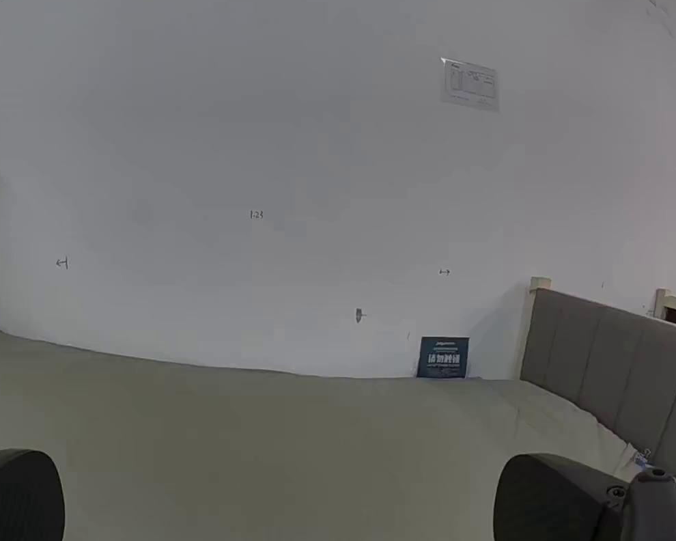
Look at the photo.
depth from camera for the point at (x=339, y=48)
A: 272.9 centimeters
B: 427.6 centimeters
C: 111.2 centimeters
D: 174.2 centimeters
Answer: C: 111.2 centimeters
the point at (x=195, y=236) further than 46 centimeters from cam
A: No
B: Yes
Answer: B: Yes
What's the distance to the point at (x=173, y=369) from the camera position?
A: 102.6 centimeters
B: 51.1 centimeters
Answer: A: 102.6 centimeters
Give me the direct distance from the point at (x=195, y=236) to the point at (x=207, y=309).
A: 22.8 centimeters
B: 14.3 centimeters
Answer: A: 22.8 centimeters
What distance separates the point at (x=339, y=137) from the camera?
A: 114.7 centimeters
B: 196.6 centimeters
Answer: A: 114.7 centimeters
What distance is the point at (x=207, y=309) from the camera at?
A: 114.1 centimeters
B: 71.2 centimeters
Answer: A: 114.1 centimeters
